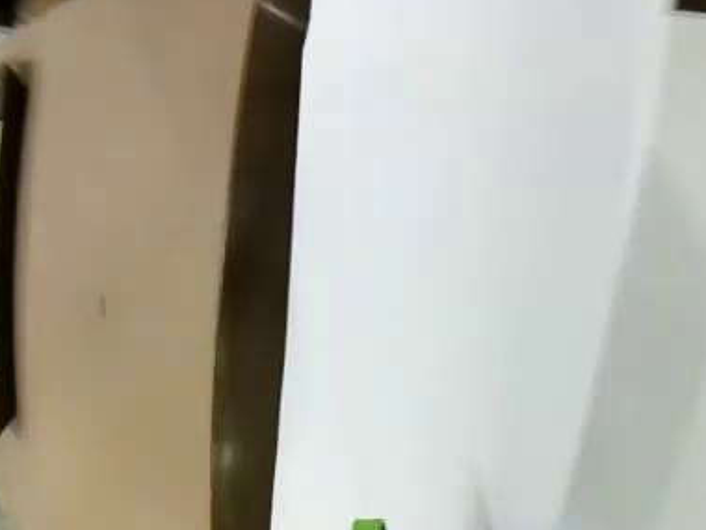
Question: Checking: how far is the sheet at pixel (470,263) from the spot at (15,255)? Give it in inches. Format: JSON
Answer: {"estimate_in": 22.5}

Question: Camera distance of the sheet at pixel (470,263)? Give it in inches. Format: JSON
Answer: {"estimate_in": 7.8}

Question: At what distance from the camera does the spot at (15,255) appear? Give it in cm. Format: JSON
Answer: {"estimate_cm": 62.7}

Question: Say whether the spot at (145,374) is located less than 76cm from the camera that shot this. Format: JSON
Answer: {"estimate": true}

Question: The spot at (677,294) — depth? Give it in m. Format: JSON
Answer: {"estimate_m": 0.165}

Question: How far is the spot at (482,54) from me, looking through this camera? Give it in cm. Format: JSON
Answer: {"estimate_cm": 19.4}

